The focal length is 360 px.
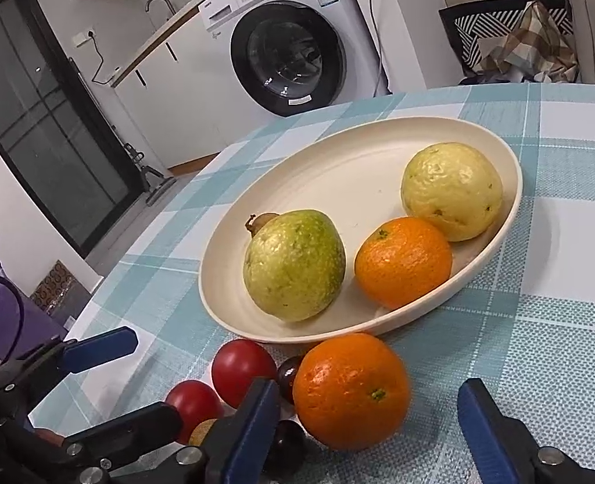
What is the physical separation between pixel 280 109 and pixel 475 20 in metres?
0.875

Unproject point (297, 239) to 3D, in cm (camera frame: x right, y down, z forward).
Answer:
(0.0, -0.1, 14.8)

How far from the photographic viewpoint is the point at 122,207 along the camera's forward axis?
226.2 cm

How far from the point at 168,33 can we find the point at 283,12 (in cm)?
80.2

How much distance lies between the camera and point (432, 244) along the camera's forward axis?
0.132m

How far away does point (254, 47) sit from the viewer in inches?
48.68

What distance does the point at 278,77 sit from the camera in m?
1.328

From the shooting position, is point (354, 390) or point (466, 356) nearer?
point (354, 390)

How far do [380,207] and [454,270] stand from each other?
7.6cm

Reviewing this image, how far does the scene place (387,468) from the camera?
10.6 centimetres

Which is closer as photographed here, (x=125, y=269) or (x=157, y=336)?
(x=157, y=336)

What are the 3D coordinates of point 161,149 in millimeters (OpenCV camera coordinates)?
(-947, -650, 2285)

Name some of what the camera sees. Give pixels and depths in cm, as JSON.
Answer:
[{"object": "loose orange", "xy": [351, 391], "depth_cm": 10.0}, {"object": "cream plate", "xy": [490, 141], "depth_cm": 18.3}]

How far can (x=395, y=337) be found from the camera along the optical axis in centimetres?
14.7

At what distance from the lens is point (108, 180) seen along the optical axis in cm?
217.6

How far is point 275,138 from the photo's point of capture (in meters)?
0.448

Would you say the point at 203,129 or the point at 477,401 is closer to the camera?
the point at 477,401

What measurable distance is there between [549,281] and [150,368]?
0.244 m
